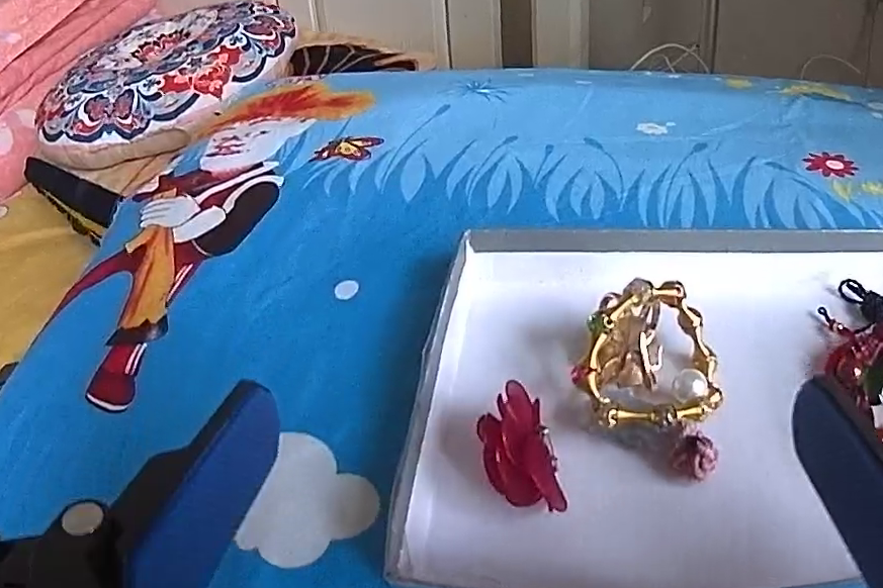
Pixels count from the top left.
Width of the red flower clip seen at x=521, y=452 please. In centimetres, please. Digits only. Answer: 2.3
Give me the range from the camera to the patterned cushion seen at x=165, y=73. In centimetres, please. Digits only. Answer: 61.3
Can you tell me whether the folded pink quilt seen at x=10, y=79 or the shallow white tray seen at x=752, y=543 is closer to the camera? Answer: shallow white tray
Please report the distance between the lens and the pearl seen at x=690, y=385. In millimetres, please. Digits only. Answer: 230
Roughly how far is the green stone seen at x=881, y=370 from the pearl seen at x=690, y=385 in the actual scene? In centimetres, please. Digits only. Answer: 9.1
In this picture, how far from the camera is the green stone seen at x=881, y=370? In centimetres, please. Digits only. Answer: 23.6
